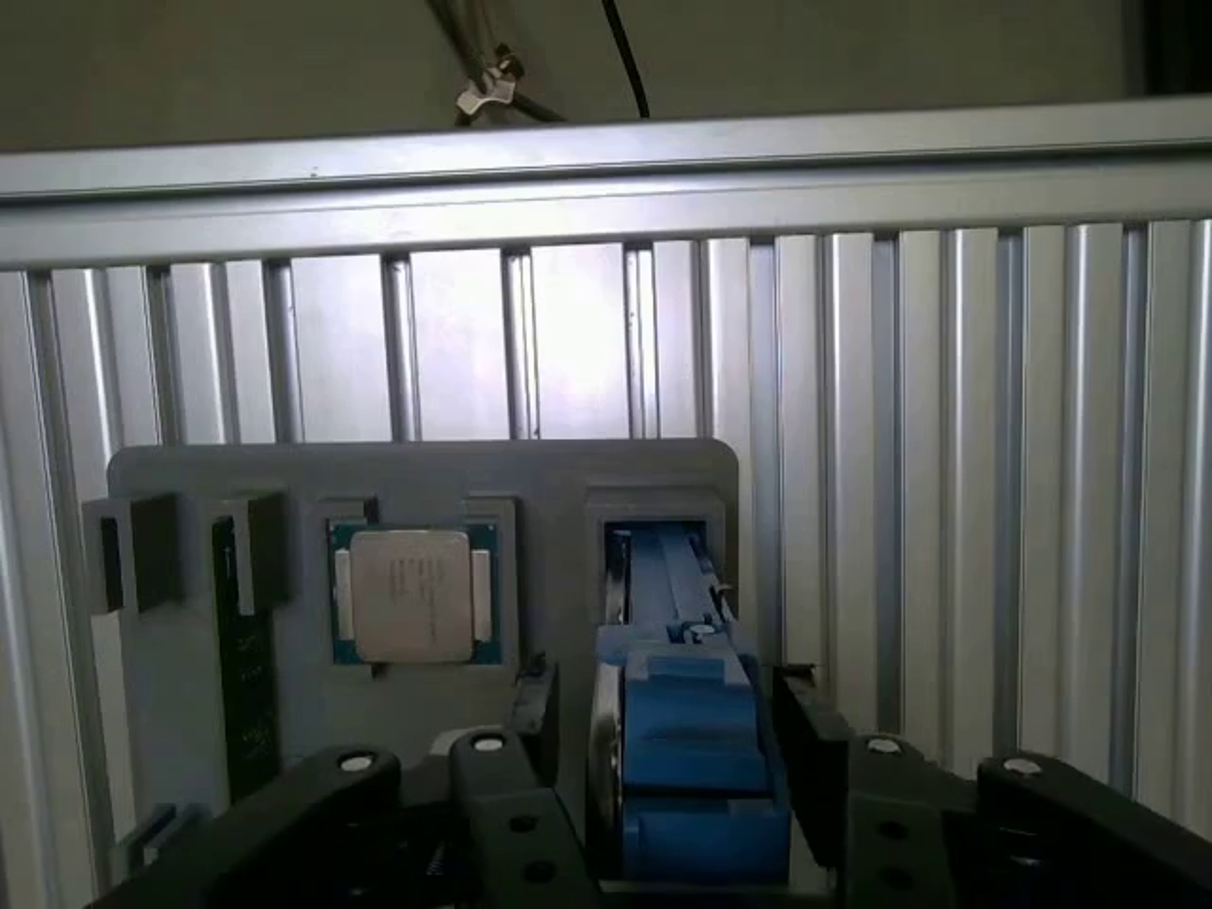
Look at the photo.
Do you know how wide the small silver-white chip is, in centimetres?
Looks like 3.6 cm.
